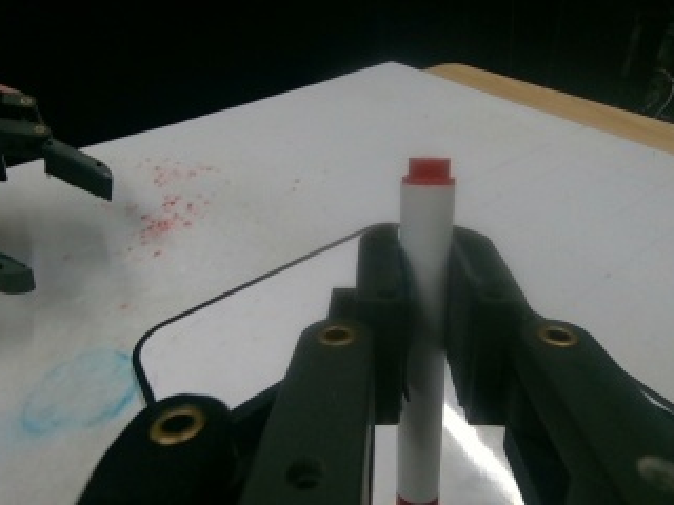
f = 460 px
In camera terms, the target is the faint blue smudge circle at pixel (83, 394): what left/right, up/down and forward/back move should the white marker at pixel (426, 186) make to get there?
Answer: Left by 141mm / down by 76mm / forward by 112mm
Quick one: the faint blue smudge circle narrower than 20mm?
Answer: No
